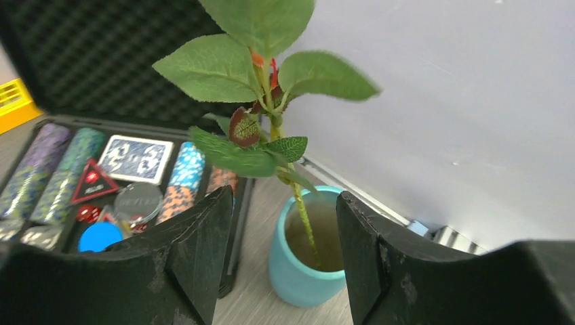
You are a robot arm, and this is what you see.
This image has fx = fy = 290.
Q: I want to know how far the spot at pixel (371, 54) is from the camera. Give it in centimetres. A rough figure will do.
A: 30 cm
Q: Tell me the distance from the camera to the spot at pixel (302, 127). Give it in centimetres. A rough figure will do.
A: 47 cm
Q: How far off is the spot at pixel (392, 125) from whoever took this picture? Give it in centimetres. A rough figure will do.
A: 35 cm
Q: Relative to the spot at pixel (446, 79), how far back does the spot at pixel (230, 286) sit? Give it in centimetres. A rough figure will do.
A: 9 cm
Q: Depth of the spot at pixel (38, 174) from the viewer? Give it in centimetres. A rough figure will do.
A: 39 cm
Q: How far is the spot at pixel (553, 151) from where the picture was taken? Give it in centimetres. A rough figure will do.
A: 26 cm
